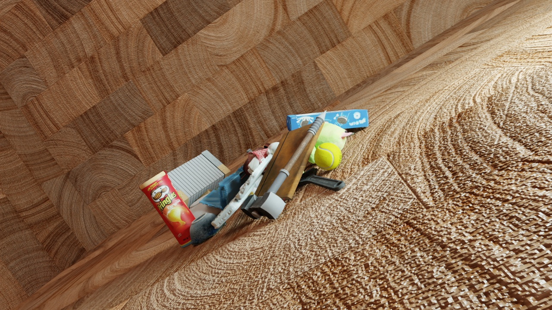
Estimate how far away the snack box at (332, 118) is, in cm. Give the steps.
Edges: (286, 124), (368, 117)
True size across the view: about 26.4 cm
Size in the image = sqrt((368 - 286)^2 + (124 - 117)^2) = 82 px
Focal length: about 400 px
Depth = focal length * true size / size in the image = 400 * 26.4 / 82 = 128.8 cm
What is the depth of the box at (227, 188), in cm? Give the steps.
Edges: (203, 203), (243, 166)
True size across the view: about 18.5 cm
Size in the image = sqrt((243 - 203)^2 + (203 - 166)^2) = 54 px
Depth = focal length * true size / size in the image = 400 * 18.5 / 54 = 137.0 cm
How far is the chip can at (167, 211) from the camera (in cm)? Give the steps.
Edges: (145, 181), (190, 244)
True size across the view: about 22.1 cm
Size in the image = sqrt((190 - 145)^2 + (244 - 181)^2) = 77 px
Depth = focal length * true size / size in the image = 400 * 22.1 / 77 = 114.8 cm
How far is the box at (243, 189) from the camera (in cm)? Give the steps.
Edges: (272, 156), (214, 228)
True size across the view: about 23.4 cm
Size in the image = sqrt((272 - 214)^2 + (228 - 156)^2) = 92 px
Depth = focal length * true size / size in the image = 400 * 23.4 / 92 = 101.7 cm
